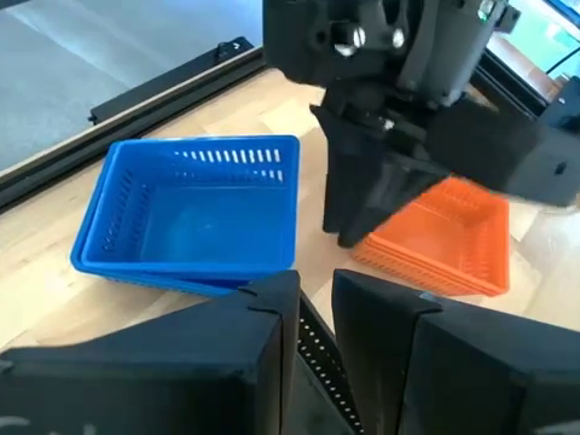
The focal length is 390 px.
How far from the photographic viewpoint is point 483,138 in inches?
6.05

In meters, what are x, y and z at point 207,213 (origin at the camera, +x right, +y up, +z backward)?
(-0.078, 0.004, -0.367)

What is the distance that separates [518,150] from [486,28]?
80 mm

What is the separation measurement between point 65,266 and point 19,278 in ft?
0.12

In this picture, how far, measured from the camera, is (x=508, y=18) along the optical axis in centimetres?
19.8

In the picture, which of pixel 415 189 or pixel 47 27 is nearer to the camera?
pixel 415 189

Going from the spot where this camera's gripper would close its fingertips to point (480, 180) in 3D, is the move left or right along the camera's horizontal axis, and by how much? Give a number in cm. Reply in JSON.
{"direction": "right", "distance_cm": 6.7}

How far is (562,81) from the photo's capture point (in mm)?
683

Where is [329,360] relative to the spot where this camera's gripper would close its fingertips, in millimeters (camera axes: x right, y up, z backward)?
(25, -99, -216)

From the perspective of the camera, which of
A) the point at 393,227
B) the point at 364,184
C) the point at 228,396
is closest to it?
the point at 228,396

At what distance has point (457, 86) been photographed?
195mm

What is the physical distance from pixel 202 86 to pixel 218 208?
0.560 feet

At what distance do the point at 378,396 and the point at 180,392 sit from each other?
0.05m

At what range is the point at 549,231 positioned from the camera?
0.53 metres

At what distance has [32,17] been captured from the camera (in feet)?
4.66

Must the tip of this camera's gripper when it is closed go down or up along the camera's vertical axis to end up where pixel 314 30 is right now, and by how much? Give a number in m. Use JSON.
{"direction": "up", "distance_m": 0.099}

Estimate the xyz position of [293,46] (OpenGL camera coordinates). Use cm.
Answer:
(0.1, 7.7, -17.7)

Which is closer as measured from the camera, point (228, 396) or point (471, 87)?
point (228, 396)

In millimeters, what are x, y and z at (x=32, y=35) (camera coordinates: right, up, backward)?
(-935, 659, -1384)

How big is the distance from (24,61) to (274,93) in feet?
4.19

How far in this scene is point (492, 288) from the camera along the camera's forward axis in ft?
1.21

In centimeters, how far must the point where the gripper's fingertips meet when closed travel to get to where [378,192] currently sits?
12.3

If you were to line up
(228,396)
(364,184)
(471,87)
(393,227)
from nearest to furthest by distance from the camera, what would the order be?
(228,396)
(364,184)
(393,227)
(471,87)

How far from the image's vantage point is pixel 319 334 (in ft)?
1.05

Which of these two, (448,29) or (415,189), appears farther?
(415,189)

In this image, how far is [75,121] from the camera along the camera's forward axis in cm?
127.5

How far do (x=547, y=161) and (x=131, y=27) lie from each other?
1.76 meters
